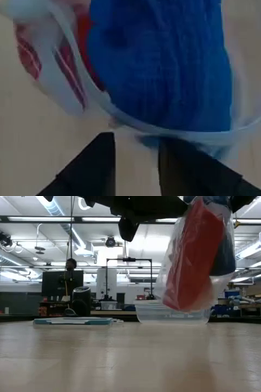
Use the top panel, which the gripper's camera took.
3D dist point 167,115 to the bandage near 163,32 - 0.025 meters
point 8,30 distance from viewpoint - 0.276 meters
the bandage near 163,32 distance from viewpoint - 0.103 meters
viewer distance to point 151,157 - 0.269 meters
camera-nearest of point 236,178 and point 167,115 - Point 236,178
true distance point 213,193 to point 236,178 - 0.010 meters
point 202,39 range from camera - 0.103 meters
